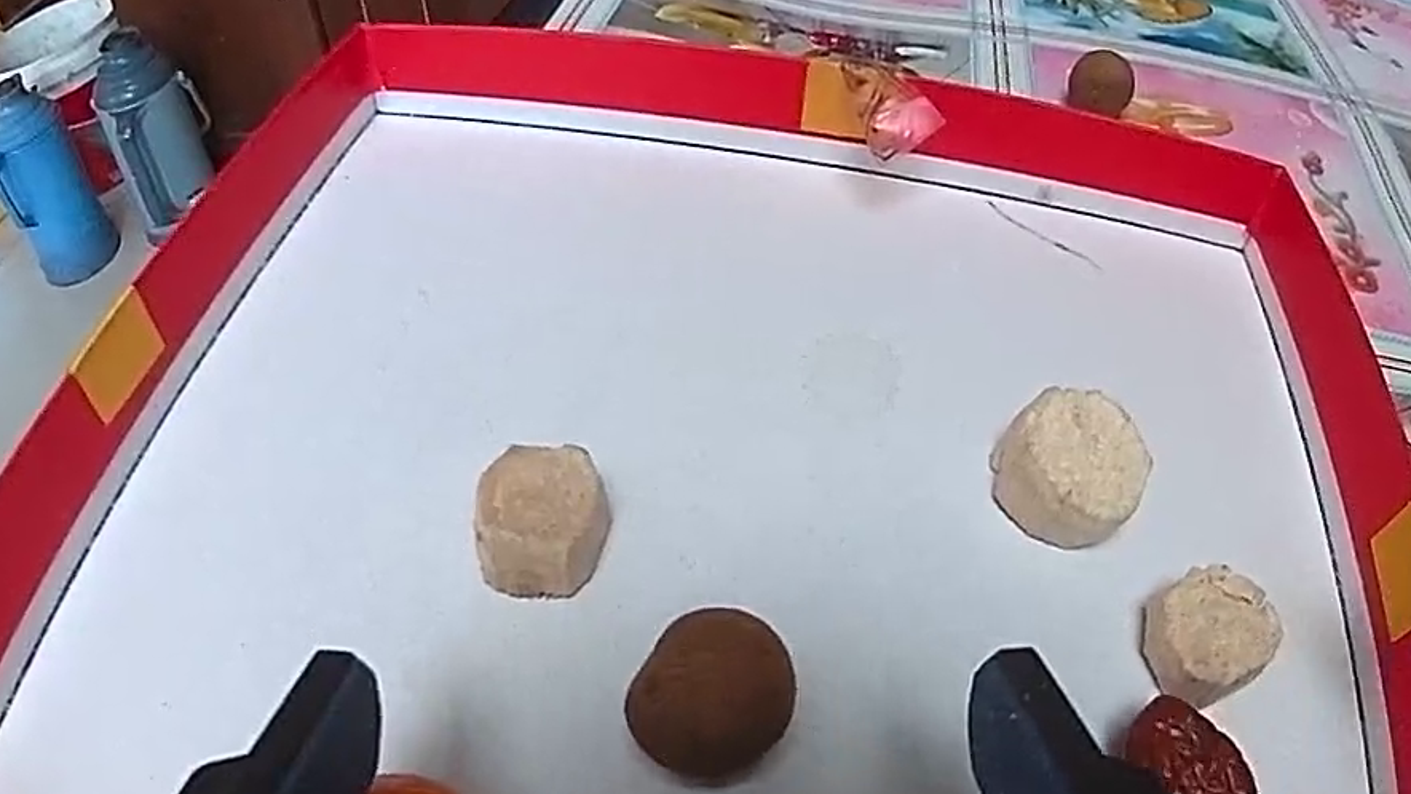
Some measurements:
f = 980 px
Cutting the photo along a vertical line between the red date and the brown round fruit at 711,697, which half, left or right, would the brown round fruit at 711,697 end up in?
Left
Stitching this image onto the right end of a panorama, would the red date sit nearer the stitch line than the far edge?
No
